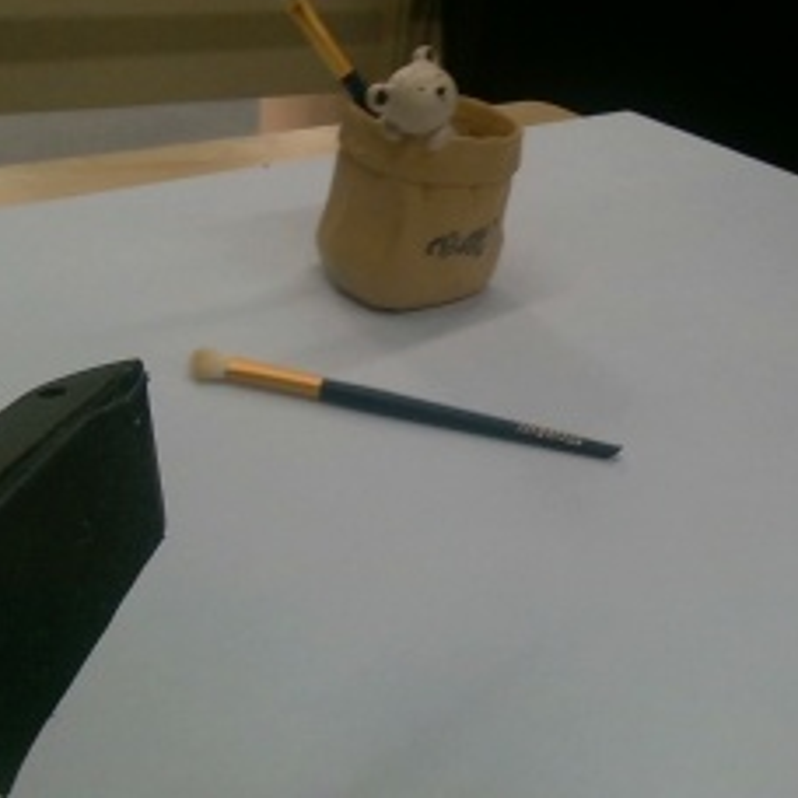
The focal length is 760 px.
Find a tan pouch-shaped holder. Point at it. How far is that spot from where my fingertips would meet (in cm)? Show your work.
Where the fingertips would meet: at (522, 391), depth ≈ 11.2 cm
Tan pouch-shaped holder: at (411, 232), depth ≈ 31.0 cm
Forward = object depth − fingertip depth = 31.0 − 11.2 = 19.8 cm
Right of the fingertips ≈ -2.8 cm
Down from the fingertips ≈ -6.1 cm
Total distance = √(forward² + right² + down²) = √(19.8² + (-2.8)² + (-6.1)²) = 20.9 cm
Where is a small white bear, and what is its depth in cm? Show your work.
Pixel: (411, 103)
Edges: (397, 75), (444, 141)
Span in the image = √((444 − 397)² + (141 − 75)²) = 81 px
Physical span ≈ 2.9 cm
Distance = focal length × physical span / span in the image = 760 × 2.9 / 81 = 27.2 cm
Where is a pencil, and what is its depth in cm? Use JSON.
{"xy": [215, 369], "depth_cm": 27.0}
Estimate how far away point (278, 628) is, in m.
0.194
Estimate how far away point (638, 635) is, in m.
0.212
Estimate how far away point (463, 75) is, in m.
1.611
